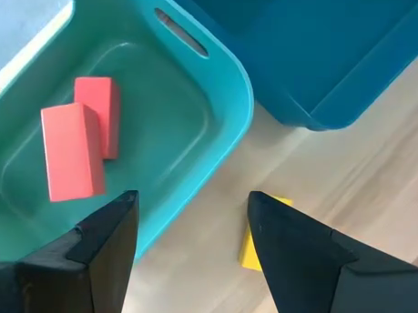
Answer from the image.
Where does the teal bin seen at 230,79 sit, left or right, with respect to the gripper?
I'd say right.
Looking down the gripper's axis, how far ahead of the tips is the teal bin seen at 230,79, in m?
0.095 meters more.
